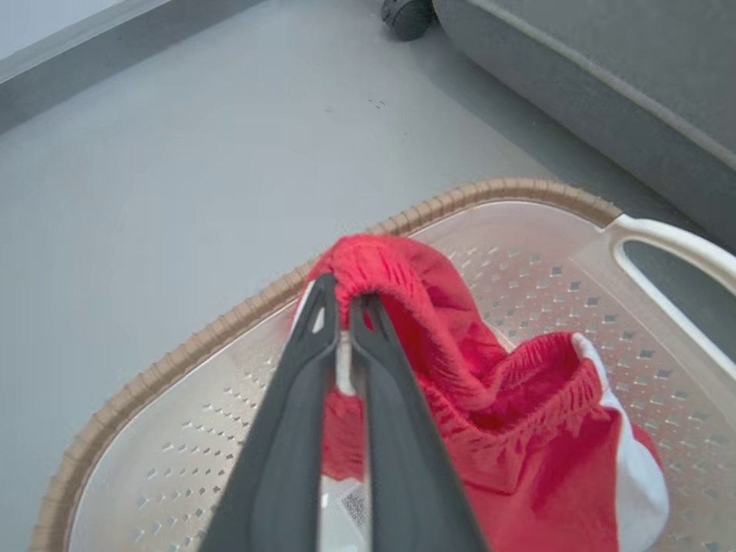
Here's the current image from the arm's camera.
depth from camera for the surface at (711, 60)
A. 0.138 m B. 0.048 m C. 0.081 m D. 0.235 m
D.

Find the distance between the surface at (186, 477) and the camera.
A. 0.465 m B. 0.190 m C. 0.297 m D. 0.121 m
B.

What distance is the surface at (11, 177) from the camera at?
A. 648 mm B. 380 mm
B.

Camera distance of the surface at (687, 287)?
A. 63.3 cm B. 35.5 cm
B.

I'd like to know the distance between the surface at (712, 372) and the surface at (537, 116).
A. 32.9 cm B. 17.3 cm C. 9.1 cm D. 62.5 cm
A.

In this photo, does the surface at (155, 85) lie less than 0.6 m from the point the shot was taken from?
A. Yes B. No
A.

